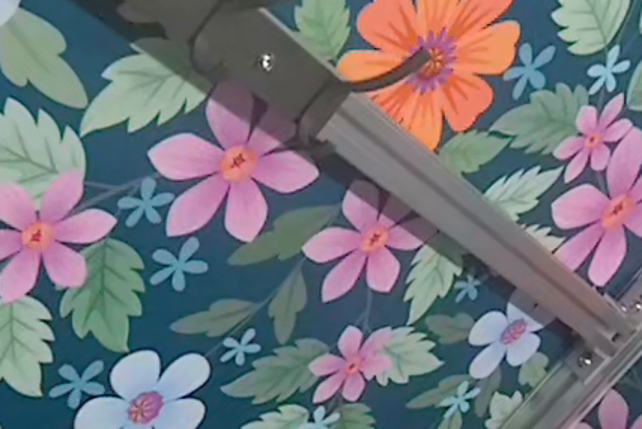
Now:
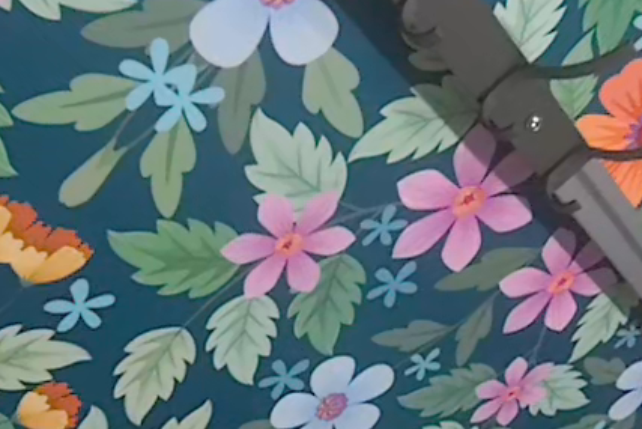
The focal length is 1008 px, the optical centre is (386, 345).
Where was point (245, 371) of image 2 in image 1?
[28, 382]
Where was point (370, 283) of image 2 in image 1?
[150, 267]
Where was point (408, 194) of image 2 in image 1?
[164, 164]
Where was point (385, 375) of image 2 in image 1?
[199, 365]
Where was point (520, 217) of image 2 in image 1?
[306, 173]
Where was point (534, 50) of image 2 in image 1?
out of view
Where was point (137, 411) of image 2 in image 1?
out of view
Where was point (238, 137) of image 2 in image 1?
out of view
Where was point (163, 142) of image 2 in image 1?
out of view
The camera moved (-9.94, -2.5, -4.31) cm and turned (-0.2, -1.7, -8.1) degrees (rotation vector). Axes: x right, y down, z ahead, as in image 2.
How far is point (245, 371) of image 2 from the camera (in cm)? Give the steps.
In image 1: (28, 382)
Lens distortion: small
With the camera's turn undone = (28, 382) rotated by (0.2, 1.7, 8.1) degrees = (60, 330)
Shift in x = 60 - 245 = -185 px
Pixels from centre = 60 - 386 = -326 px
Depth = (focal length * move right - pixels from centre * move ahead) / shift = (1008 * (-9.94) - (-326) * (-4.31)) / (-185) = (-10019.52 - 1405.06) / (-185) = -11424.58 / (-185) = 61.8 cm
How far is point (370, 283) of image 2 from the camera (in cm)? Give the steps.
In image 1: (150, 267)
Lens distortion: small
With the camera's turn undone = (150, 267) rotated by (0.2, 1.7, 8.1) degrees = (195, 234)
Shift in x = 195 - 370 = -175 px
Pixels from centre = 195 - 386 = -191 px
Depth = (focal length * move right - pixels from centre * move ahead) / shift = (1008 * (-9.94) - (-191) * (-4.31)) / (-175) = (-10019.52 - 823.21) / (-175) = -10842.73 / (-175) = 62.0 cm
